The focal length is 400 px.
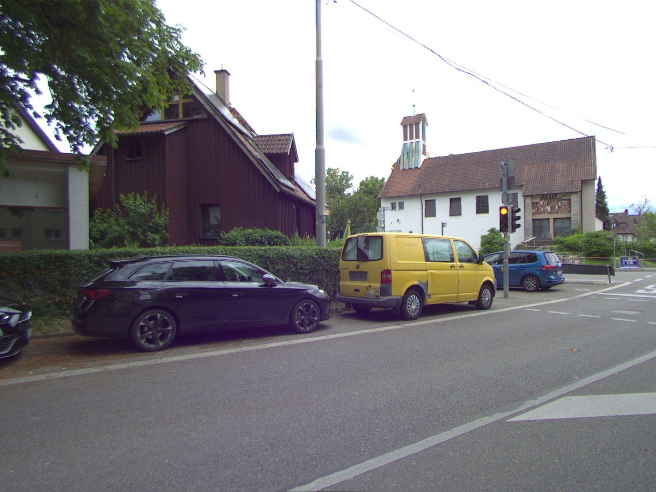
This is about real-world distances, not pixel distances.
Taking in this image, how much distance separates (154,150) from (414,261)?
36.9 ft

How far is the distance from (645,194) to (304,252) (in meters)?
77.9

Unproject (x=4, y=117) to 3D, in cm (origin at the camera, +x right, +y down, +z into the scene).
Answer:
(-641, -244, 801)

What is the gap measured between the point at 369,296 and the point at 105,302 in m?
5.23

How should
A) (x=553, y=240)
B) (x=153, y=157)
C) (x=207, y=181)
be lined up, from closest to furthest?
(x=153, y=157) < (x=207, y=181) < (x=553, y=240)

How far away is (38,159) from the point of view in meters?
11.7

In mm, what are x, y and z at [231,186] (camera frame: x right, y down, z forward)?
(-3904, -2302, 16306)

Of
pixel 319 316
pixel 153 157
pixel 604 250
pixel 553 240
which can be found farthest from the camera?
pixel 553 240

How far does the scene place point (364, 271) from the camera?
919cm

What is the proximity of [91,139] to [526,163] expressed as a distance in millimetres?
49948

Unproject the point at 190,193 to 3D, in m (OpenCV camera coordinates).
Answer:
(-5.68, -2.09, 16.70)

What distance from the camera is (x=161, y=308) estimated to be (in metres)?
6.24

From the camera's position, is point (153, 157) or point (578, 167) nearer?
point (153, 157)

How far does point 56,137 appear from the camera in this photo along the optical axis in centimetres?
817

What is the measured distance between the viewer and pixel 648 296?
42.0ft

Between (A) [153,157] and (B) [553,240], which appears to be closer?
(A) [153,157]

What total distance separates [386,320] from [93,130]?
6.85 metres

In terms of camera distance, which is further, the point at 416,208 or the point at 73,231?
the point at 416,208

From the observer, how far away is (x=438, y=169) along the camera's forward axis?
55.1m

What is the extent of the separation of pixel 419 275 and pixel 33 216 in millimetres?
15234

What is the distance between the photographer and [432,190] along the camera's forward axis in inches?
2079

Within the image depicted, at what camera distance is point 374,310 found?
10323 mm

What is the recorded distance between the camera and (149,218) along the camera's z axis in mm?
14198
